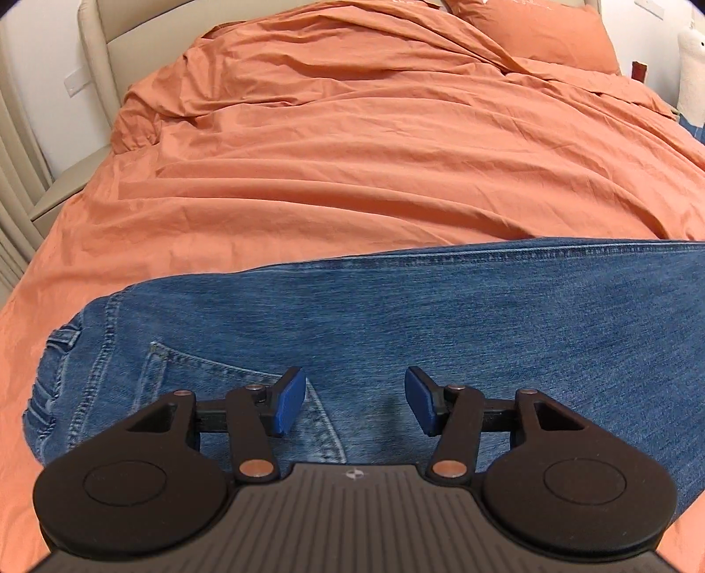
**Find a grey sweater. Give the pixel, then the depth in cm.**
not in view

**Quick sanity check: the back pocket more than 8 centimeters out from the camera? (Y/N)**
Y

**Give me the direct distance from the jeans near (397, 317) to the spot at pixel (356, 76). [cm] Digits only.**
57.4

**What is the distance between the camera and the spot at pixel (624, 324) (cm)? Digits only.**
20.1

